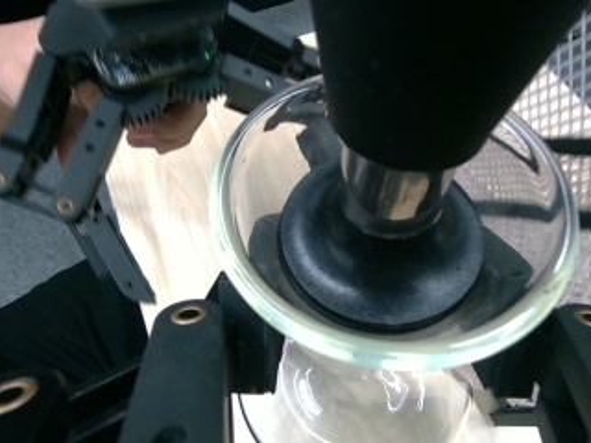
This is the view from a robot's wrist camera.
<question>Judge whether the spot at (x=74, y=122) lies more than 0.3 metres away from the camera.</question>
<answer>no</answer>
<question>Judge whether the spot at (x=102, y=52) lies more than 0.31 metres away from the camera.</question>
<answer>no</answer>
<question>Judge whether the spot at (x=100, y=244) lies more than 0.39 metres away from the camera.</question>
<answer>no</answer>
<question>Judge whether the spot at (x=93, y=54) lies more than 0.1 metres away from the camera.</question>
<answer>yes</answer>
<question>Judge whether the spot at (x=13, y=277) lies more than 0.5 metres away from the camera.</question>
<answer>yes</answer>
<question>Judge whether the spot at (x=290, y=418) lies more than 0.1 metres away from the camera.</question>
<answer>yes</answer>
